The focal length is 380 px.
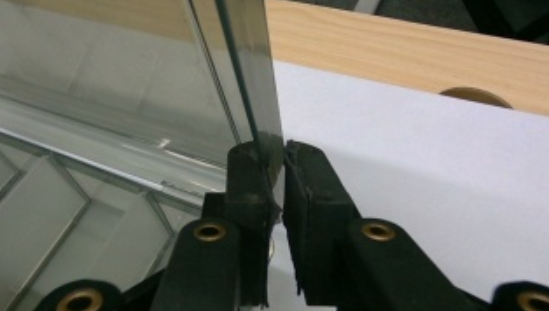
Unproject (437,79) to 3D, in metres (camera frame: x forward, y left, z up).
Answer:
(0.263, -0.108, 0.051)

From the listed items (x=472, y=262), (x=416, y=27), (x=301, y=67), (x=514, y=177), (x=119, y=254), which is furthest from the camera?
(x=416, y=27)

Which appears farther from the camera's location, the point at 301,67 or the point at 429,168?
the point at 301,67

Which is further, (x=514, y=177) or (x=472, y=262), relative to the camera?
(x=514, y=177)

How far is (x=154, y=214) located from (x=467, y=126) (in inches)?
6.45

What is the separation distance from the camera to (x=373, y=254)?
65 mm

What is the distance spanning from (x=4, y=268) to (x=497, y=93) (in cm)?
28.7

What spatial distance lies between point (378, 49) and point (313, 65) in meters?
0.050

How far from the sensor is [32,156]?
0.176 m

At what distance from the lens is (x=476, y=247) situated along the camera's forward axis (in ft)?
0.554

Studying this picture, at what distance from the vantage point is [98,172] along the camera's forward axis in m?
0.146

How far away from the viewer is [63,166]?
15.6 cm

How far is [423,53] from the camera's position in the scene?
0.914 feet

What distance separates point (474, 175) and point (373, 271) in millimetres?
152

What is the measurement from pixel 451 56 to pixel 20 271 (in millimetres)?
288

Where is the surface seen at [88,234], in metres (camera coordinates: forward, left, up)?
(0.173, 0.088, -0.038)

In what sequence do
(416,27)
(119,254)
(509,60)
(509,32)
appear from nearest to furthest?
(119,254) → (509,60) → (416,27) → (509,32)

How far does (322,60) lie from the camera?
0.277 metres

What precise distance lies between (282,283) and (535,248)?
0.350 ft

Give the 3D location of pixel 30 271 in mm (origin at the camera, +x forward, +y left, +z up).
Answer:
(157, 107, -51)

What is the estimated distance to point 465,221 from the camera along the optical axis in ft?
0.577

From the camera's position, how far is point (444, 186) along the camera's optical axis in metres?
0.187
